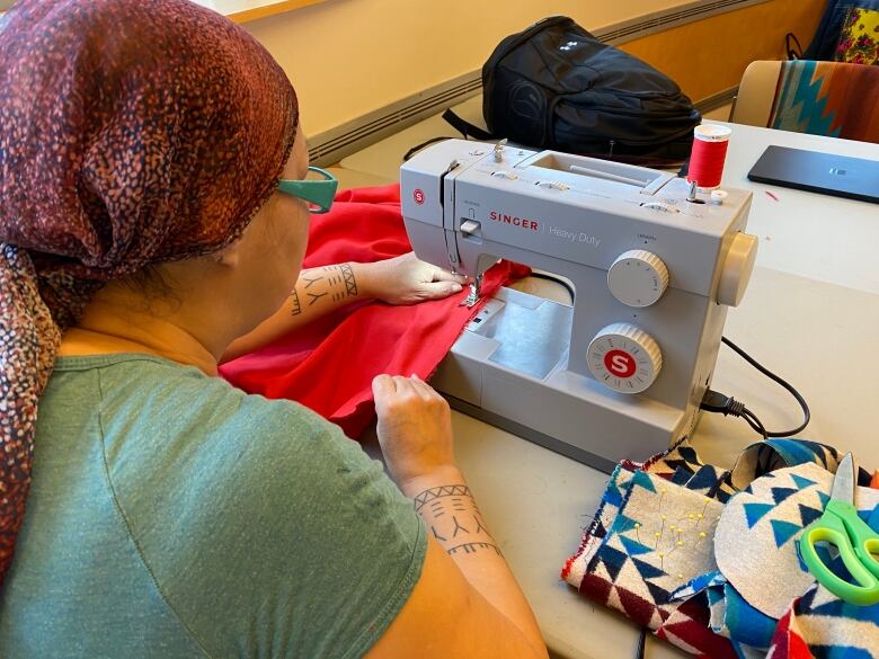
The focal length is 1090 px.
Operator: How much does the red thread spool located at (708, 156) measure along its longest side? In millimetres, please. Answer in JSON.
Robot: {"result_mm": 64}
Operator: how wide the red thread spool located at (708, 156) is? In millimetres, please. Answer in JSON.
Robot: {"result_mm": 33}
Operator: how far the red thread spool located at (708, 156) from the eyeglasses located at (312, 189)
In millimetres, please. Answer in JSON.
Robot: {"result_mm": 385}
